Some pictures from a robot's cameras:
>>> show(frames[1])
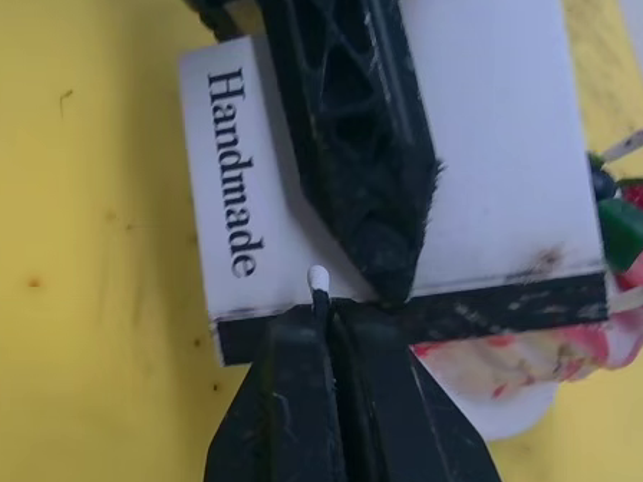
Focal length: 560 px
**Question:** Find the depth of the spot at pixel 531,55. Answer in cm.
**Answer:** roughly 11.9 cm

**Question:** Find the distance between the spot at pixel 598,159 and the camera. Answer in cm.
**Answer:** roughly 18.9 cm

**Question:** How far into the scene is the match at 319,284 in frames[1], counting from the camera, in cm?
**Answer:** roughly 11.2 cm

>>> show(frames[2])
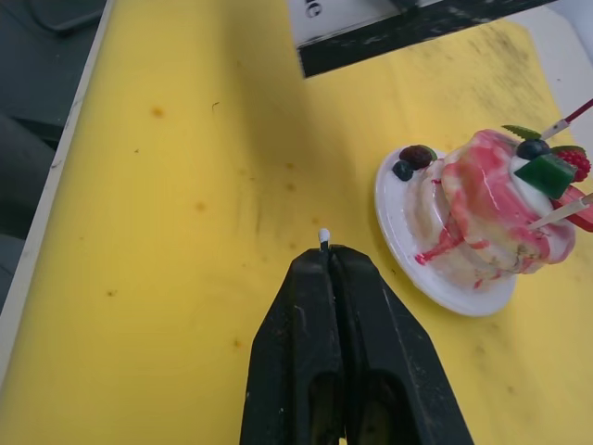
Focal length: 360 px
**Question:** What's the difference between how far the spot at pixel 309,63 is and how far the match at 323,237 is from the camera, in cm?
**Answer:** roughly 2.5 cm

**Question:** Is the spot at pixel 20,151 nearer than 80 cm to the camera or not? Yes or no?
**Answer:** yes

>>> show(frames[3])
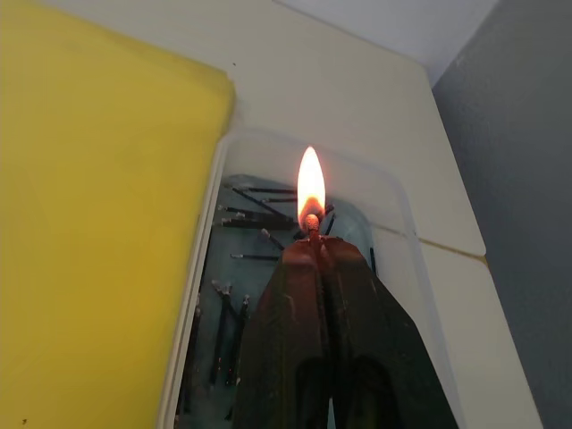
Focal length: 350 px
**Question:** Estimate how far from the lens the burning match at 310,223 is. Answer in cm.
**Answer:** roughly 10.9 cm

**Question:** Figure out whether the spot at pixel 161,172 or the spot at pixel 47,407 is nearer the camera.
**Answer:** the spot at pixel 47,407

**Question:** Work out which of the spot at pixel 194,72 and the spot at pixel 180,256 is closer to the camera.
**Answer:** the spot at pixel 180,256

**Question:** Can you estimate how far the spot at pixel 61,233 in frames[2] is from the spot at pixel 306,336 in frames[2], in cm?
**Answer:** roughly 12.9 cm

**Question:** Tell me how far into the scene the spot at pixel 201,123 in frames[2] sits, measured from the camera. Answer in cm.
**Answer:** roughly 19.8 cm

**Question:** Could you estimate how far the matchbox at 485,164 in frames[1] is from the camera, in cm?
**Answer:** roughly 11.8 cm

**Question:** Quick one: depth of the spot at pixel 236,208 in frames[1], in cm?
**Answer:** roughly 12.8 cm

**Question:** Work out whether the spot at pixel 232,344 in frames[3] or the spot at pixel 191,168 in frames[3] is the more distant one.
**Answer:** the spot at pixel 191,168 in frames[3]

